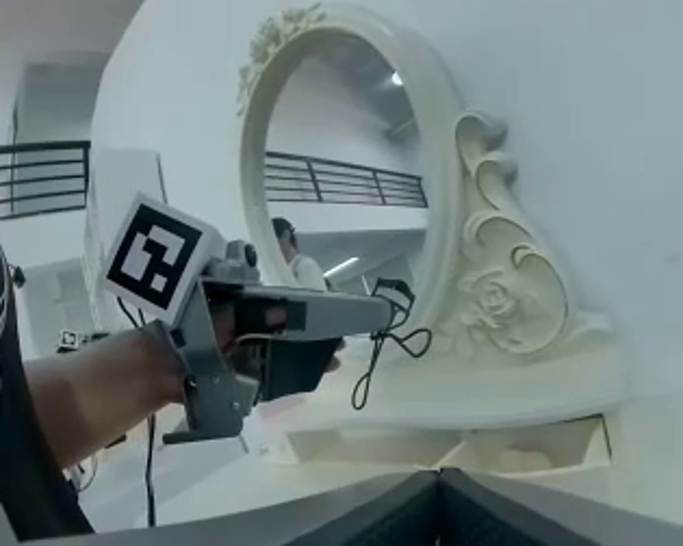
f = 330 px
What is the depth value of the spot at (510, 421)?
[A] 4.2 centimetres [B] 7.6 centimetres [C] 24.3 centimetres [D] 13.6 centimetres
[C] 24.3 centimetres
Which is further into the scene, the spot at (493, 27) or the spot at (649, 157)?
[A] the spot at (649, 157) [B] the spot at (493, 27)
[B] the spot at (493, 27)
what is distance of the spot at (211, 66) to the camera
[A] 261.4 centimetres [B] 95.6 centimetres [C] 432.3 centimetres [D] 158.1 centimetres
[B] 95.6 centimetres
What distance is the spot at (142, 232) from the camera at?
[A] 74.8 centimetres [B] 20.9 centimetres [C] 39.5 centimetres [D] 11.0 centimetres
[B] 20.9 centimetres
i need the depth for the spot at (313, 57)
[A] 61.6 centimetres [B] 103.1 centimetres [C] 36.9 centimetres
[A] 61.6 centimetres
